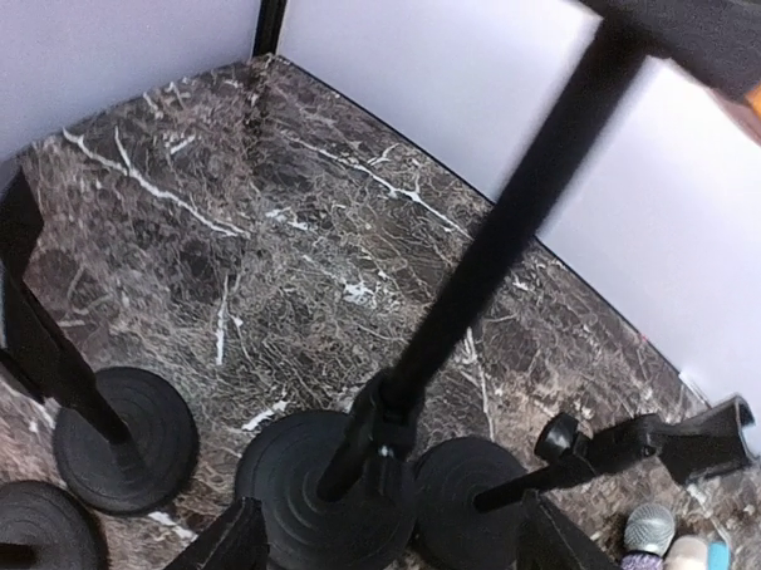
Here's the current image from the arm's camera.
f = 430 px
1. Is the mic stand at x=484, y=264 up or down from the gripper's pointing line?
Up
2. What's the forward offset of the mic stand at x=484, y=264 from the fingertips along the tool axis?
About 19 millimeters
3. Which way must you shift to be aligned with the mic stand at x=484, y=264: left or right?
Right
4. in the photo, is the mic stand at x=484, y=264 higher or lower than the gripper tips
Higher
